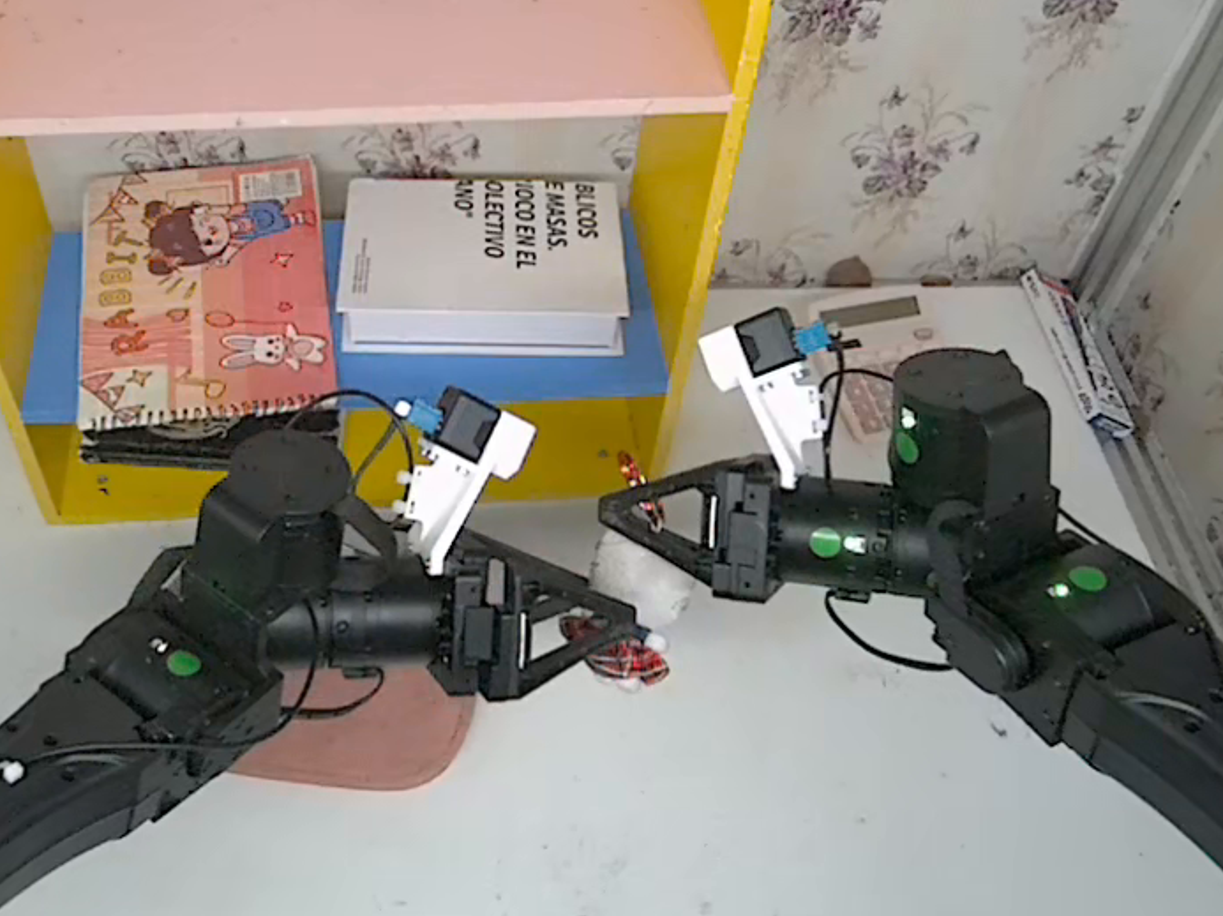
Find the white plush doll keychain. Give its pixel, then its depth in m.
(660, 595), 0.696 m
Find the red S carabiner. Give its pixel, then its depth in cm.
(630, 666), 69.2 cm
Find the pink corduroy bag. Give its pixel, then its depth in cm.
(367, 724), 90.8 cm
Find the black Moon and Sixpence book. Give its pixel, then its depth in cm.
(163, 442), 108.2 cm
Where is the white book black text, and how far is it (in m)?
(433, 265), 0.992 m
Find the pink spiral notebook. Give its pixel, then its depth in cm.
(207, 297), 102.1 cm
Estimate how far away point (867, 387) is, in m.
1.14
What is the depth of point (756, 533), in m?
0.64
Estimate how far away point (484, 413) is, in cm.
65.1
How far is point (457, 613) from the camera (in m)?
0.62
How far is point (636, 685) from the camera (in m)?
0.72
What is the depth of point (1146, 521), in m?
1.09
